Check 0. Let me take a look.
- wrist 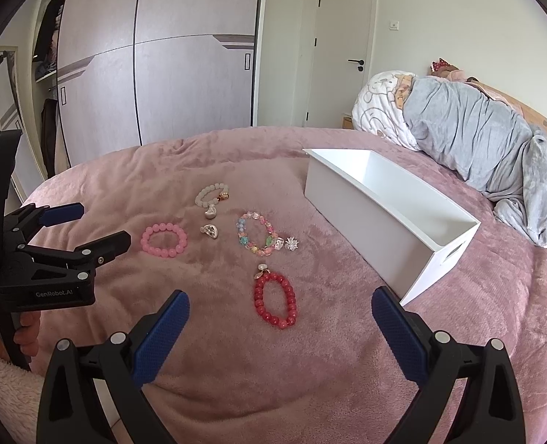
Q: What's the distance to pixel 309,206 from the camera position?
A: ~40.0 cm
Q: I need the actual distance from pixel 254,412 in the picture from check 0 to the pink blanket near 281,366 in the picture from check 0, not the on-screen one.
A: ~5.4 cm
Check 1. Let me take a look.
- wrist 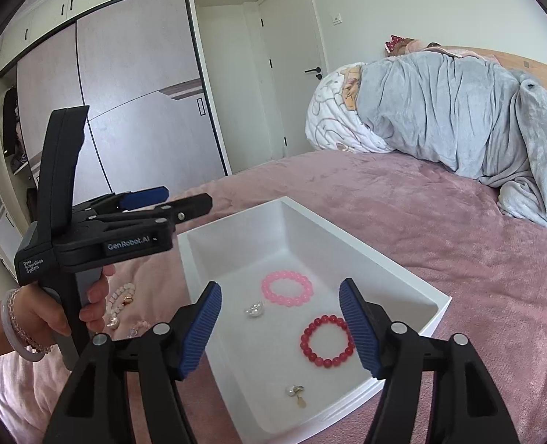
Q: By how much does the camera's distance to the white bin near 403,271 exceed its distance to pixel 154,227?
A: ~5.8 cm
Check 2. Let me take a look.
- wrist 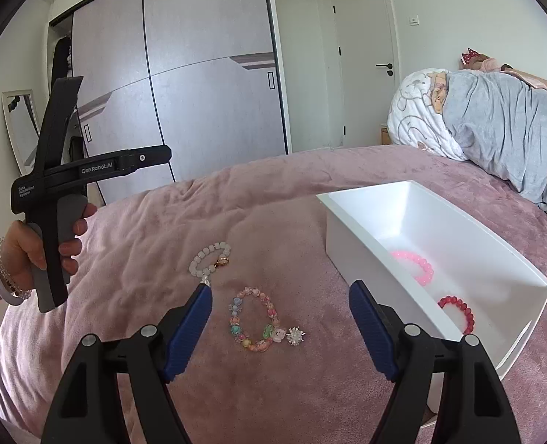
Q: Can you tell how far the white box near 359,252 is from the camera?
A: ~22.3 cm
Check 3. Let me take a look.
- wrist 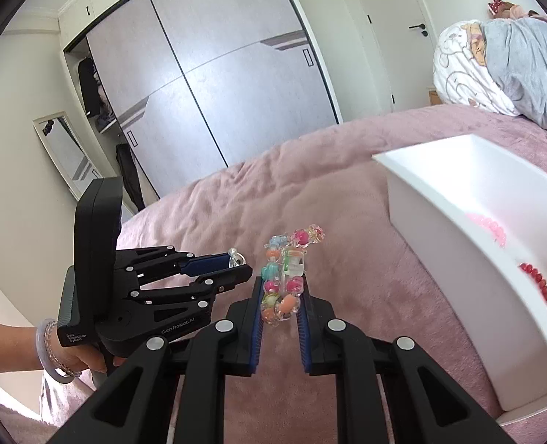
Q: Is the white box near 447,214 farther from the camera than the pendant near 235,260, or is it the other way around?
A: the pendant
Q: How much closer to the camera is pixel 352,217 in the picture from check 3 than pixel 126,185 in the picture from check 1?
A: 111.4 cm
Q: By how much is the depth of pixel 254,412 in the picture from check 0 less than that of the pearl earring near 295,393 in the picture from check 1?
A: 3.7 cm
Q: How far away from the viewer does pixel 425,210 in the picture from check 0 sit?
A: ~34.3 cm
